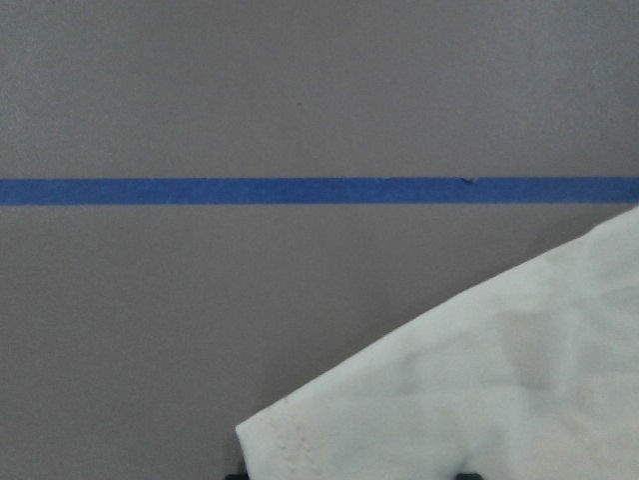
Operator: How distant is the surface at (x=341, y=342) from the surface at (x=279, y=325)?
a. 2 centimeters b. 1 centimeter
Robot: a
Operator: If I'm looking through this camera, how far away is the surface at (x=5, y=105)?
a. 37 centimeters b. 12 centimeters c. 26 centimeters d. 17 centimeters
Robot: d
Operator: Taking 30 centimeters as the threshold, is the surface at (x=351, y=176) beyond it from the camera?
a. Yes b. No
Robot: b
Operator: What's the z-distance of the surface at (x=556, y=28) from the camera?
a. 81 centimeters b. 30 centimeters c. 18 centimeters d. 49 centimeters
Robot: c
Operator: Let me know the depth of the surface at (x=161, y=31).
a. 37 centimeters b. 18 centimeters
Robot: b
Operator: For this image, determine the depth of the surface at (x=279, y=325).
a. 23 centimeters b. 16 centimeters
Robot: b
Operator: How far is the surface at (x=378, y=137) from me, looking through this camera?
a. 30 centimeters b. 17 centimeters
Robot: b
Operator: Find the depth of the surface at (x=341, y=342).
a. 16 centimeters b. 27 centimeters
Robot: a
